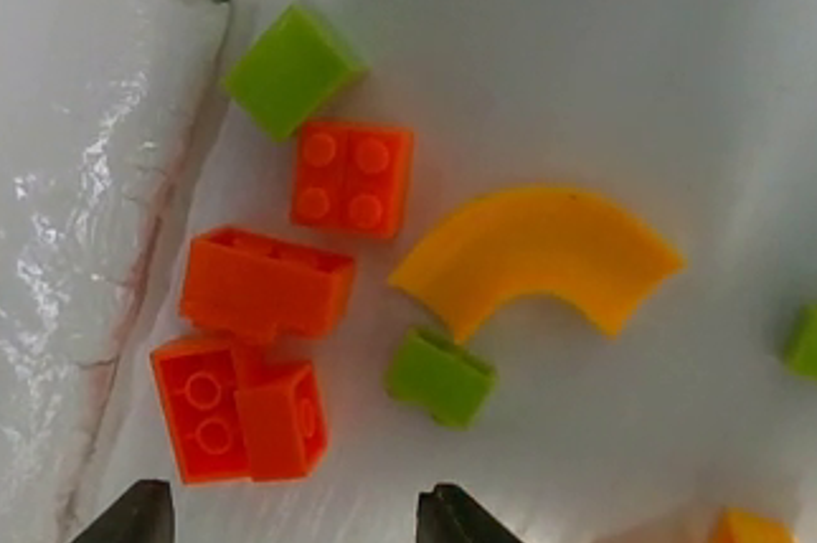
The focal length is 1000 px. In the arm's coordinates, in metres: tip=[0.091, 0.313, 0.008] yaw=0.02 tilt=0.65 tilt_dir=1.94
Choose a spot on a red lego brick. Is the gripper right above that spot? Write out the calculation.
Red lego brick: pixel (351, 189)
Spot straight below the gripper: (321, 468)
Gap right in the picture ≈ 0.006 m
Gap up in the picture ≈ 0.046 m
Picture right, in the arm's axes = (cos(yaw), sin(yaw)) = (cos(0.02), sin(0.02)) = (1.000, 0.020)
Picture up, in the arm's axes = (-sin(yaw), cos(yaw)) = (-0.020, 1.000)
Move = gap right * picture right + gap up * picture up = 0.006 * (1.000, 0.020) + 0.046 * (-0.020, 1.000) = (0.005, 0.046) m
Target = tip + move = (0.091, 0.313) + (0.005, 0.046) = (0.096, 0.359) m
Length of the move = sqrt(0.005^2 + 0.046^2) = 0.046 m
Lined up (within 0.02 m)? 0.046 >= 0.02, so no
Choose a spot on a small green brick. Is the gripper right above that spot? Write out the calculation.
Small green brick: pixel (300, 62)
Spot straight below the gripper: (321, 468)
Gap right in the picture ≈ -0.001 m
Gap up in the picture ≈ 0.064 m
Picture right, in the arm's axes = (cos(yaw), sin(yaw)) = (cos(0.02), sin(0.02)) = (1.000, 0.020)
Picture up, in the arm's axes = (-sin(yaw), cos(yaw)) = (-0.020, 1.000)
Move = gap right * picture right + gap up * picture up = -0.001 * (1.000, 0.020) + 0.064 * (-0.020, 1.000) = (-0.002, 0.064) m
Target = tip + move = (0.091, 0.313) + (-0.002, 0.064) = (0.089, 0.377) m
Length of the move = sqrt((-0.002)^2 + 0.064^2) = 0.064 m
Lined up (within 0.02 m)? 0.064 >= 0.02, so no
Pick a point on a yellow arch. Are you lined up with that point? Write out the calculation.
Yellow arch: pixel (559, 242)
Spot straight below the gripper: (321, 468)
Gap right in the picture ≈ 0.037 m
Gap up in the picture ≈ 0.038 m
Picture right, in the arm's axes = (cos(yaw), sin(yaw)) = (cos(0.02), sin(0.02)) = (1.000, 0.020)
Picture up, in the arm's axes = (-sin(yaw), cos(yaw)) = (-0.020, 1.000)
Move = gap right * picture right + gap up * picture up = 0.037 * (1.000, 0.020) + 0.038 * (-0.020, 1.000) = (0.036, 0.039) m
Target = tip + move = (0.091, 0.313) + (0.036, 0.039) = (0.127, 0.352) m
Length of the move = sqrt(0.036^2 + 0.039^2) = 0.053 m
Lined up (within 0.02 m)? 0.053 >= 0.02, so no
